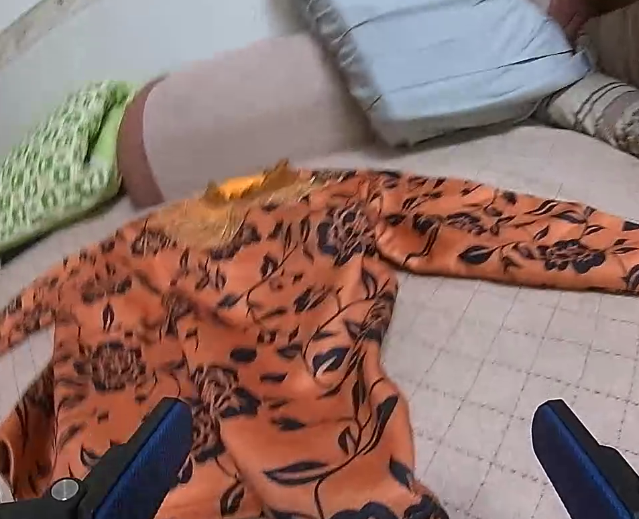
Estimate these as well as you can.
Q: Compared to the surface at <566, 218>, how much farther from the lens is the surface at <357, 64>?
1) 10.4 inches 2) 1.4 inches 3) 2.7 inches 4) 5.3 inches
A: 1
Q: Compared to the surface at <570, 326>, how much farther from the lens is the surface at <496, 64>?
1) 7.8 inches 2) 12.6 inches
A: 2
Q: Compared to the surface at <419, 442>, how much farther from the lens is the surface at <198, 133>?
1) 11.5 inches 2) 20.3 inches
A: 2
Q: What distance is the surface at <481, 171> from the camera at?
1) 32.0 inches 2) 18.2 inches
A: 2
Q: Judging from the image, how far is the surface at <481, 171> from the surface at <419, 442>?
1) 14.1 inches 2) 8.2 inches
A: 1
